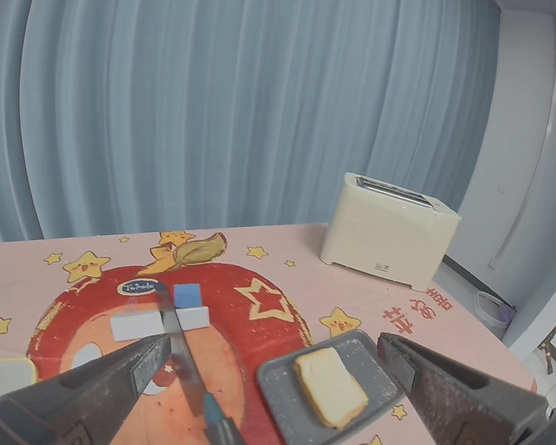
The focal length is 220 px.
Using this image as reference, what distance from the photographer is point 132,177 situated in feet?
2.483

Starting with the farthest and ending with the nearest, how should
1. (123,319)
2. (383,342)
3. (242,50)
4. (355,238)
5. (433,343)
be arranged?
(242,50), (355,238), (433,343), (123,319), (383,342)

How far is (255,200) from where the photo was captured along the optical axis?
103.6 cm

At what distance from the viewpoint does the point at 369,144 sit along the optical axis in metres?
1.162

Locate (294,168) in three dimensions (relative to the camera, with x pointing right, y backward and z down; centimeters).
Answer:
(8.4, -107.4, -26.9)

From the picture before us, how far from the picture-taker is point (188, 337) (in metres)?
0.233

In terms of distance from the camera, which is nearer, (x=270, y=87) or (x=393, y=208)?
(x=393, y=208)

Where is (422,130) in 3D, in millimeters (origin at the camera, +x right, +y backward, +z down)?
(960, -1260, -615)

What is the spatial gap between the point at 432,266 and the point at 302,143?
32.32 inches

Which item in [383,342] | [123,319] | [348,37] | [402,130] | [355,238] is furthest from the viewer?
[402,130]

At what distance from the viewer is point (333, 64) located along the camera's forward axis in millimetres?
872

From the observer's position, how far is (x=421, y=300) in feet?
1.187

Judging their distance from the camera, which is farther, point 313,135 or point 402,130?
point 402,130

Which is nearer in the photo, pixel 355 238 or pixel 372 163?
pixel 355 238

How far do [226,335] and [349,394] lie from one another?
0.518 ft

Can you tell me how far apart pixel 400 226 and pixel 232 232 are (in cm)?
33.5

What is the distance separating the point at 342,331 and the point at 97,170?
974 mm

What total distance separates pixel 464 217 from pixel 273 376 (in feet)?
8.335

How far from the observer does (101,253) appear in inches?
12.77

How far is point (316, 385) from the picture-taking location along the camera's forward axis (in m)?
0.192

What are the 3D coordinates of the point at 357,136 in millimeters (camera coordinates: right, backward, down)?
(427, -1105, -462)

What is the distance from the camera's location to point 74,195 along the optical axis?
2.197 feet

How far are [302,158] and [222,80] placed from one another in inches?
20.14
